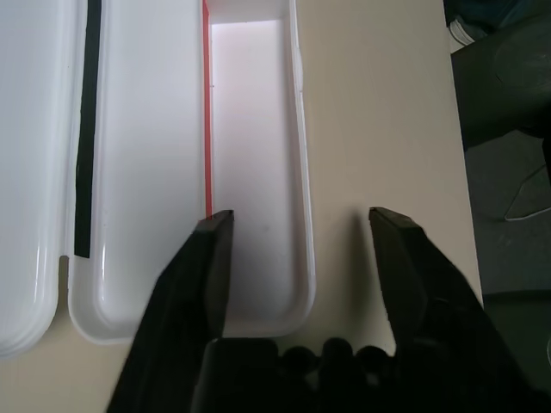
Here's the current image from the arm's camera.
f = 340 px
As far as I can tell, point (345, 161) is 0.146 meters from the camera.
The depth of point (222, 241) is 0.101 meters.
Relative to the camera, point (548, 298) is deeper than point (72, 185) by 0.118 meters.
The range from the camera to point (418, 47) is 0.160 meters.
In the comparison between point (443, 95) and point (58, 323), the closer to the camera is point (58, 323).
A straight line from point (418, 47) to point (72, 185) would be 0.162 meters long.
